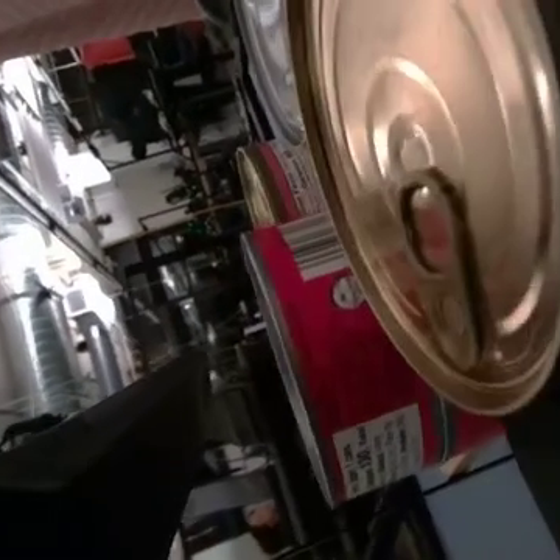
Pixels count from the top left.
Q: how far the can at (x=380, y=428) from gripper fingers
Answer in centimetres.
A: 1.6 centimetres
